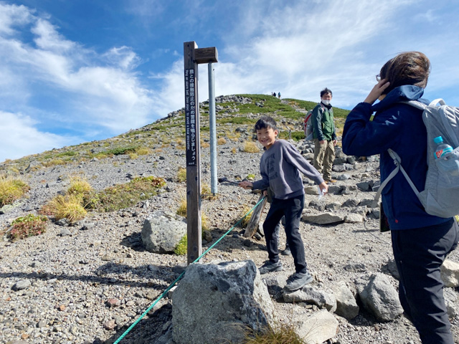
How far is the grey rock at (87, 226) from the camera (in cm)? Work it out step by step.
Edges: (81, 227), (95, 225)
Physical size: about 30.9 cm
Size in the image = sqrt((95 - 81)^2 + (227 - 225)^2) = 14 px
Focal length: about 280 px
Depth = focal length * physical size / size in the image = 280 * 30.9 / 14 = 618.0 cm
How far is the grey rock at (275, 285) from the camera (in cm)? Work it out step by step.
Edges: (262, 278), (287, 278)
Physical size: about 30.9 cm
Size in the image = 287 - 262 = 25 px
Depth = focal length * physical size / size in the image = 280 * 30.9 / 25 = 346.1 cm
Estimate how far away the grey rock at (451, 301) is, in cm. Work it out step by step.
Edges: (449, 287), (454, 317)
Physical size: about 33.8 cm
Size in the image = sqrt((454 - 449)^2 + (317 - 287)^2) = 30 px
Depth = focal length * physical size / size in the image = 280 * 33.8 / 30 = 315.5 cm
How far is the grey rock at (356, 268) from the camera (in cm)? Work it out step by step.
Edges: (343, 268), (366, 267)
Physical size: about 33.8 cm
Size in the image = sqrt((366 - 343)^2 + (268 - 267)^2) = 23 px
Depth = focal length * physical size / size in the image = 280 * 33.8 / 23 = 411.5 cm
